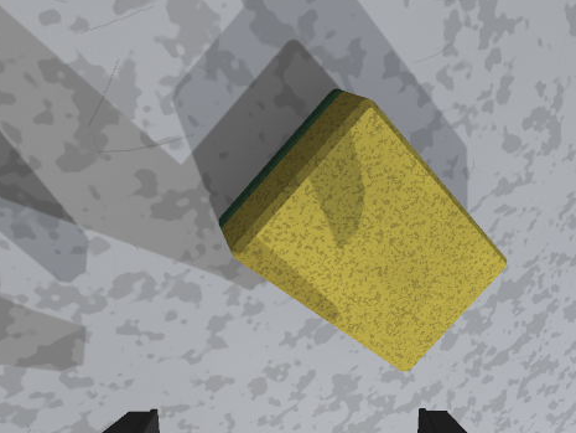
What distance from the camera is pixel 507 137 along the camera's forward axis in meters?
0.175

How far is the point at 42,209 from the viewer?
13.5 centimetres

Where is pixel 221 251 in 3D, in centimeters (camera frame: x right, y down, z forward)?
(-2.2, 1.2, 15.6)

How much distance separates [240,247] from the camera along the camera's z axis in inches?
5.10

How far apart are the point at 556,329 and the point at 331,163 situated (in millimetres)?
185

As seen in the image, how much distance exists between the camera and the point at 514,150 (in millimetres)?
178

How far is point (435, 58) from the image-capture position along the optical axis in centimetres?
15.3

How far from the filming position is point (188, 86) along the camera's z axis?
5.28 inches

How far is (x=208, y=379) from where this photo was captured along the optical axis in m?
0.174

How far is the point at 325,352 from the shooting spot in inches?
7.35

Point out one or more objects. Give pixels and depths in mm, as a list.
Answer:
- sponge (362,232): 139 mm

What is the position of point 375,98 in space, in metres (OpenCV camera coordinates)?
(0.030, -0.039, 0.152)
